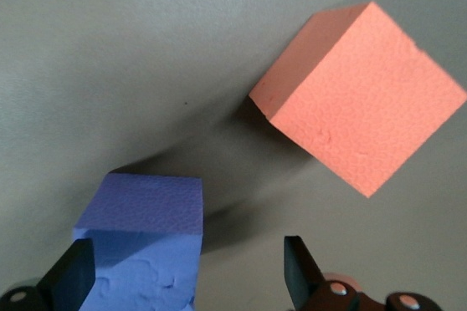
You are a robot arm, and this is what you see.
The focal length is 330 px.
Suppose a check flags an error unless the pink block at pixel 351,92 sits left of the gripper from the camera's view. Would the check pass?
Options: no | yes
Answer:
no
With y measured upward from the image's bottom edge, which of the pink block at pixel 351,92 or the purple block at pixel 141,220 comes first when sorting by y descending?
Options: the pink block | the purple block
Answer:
the pink block
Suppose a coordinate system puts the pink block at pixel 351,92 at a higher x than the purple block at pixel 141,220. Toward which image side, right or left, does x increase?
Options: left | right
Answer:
right
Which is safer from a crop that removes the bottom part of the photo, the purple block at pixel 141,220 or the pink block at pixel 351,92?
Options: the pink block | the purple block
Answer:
the pink block
